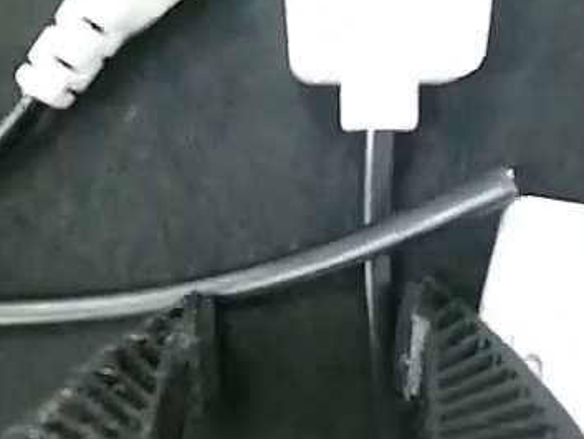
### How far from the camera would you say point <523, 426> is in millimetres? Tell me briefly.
95 mm from the camera.

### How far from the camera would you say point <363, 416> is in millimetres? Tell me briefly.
125 mm from the camera.

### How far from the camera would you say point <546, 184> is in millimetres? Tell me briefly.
124 mm from the camera.

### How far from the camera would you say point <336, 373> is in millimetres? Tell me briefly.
125 mm from the camera.

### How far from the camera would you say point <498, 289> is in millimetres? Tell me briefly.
116 mm from the camera.

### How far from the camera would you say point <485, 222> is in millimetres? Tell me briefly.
124 mm from the camera.

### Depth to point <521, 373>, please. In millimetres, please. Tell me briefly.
About 102 mm.

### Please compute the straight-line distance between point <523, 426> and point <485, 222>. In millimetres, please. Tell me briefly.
About 39 mm apart.

